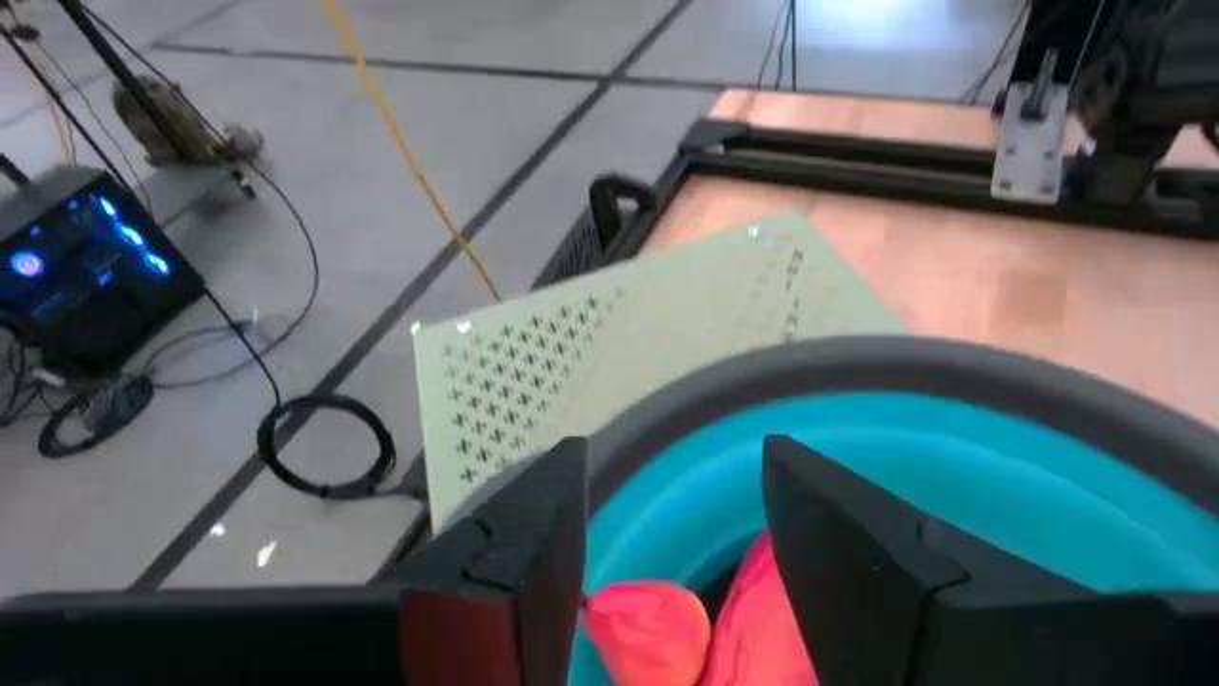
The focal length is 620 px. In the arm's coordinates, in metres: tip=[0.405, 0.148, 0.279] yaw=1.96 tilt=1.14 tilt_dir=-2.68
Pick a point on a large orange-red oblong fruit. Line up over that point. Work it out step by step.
Large orange-red oblong fruit: at (644, 616)
Spot straight below the gripper: (696, 613)
Error right in the image ~ -0.013 m
Error up in the image ~ -0.001 m
Image right, in the arm's axes = (cos(yaw), sin(yaw)) = (cos(1.96), sin(1.96)) = (-0.379, 0.925)
Image up, in the arm's axes = (-sin(yaw), cos(yaw)) = (-0.925, -0.379)
Move = error right * image right + error up * image up = -0.013 * (-0.379, 0.925) + (-0.001) * (-0.925, -0.379) = (0.006, -0.012) m
Goal = tip + move = (0.405, 0.148) + (0.006, -0.012) = (0.411, 0.136) m
Length of the move = sqrt(0.006**2 + (-0.012)**2) = 0.013 m
Lined up before the move (within 0.02 m)? 0.013 < 0.02, so yes
